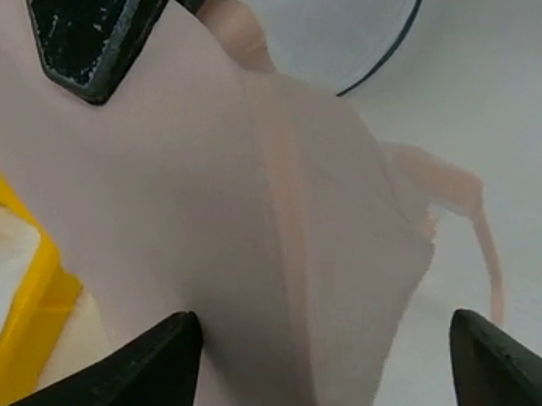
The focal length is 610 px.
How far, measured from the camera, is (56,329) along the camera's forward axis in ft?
1.490

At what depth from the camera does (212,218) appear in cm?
12.1

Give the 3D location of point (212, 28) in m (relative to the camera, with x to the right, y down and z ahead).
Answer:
(-0.011, -0.033, 0.121)

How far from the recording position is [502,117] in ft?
1.125

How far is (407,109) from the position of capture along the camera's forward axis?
0.368m

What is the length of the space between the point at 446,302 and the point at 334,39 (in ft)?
0.591

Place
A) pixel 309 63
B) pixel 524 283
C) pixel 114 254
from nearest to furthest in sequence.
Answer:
pixel 114 254
pixel 524 283
pixel 309 63

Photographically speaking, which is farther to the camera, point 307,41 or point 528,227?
point 307,41

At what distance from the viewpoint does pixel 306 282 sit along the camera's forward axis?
11.6 cm

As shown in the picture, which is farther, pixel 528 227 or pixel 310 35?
pixel 310 35

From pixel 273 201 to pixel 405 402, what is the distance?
0.270m

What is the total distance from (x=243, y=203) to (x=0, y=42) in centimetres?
6.4

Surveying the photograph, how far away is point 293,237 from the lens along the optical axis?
0.113 m

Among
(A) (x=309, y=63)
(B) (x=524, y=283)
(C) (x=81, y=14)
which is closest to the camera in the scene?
(C) (x=81, y=14)

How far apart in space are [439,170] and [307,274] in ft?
0.826

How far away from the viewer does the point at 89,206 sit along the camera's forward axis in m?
0.145

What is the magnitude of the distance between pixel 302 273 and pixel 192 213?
2.6cm

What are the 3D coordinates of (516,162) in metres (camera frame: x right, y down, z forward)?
(0.139, -0.023, 0.336)

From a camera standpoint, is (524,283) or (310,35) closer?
(524,283)

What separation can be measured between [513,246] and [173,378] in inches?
10.15

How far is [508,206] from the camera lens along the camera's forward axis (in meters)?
0.334

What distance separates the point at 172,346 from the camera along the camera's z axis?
12.4 centimetres

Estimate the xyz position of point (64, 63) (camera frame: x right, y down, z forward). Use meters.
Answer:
(-0.036, -0.024, 0.112)
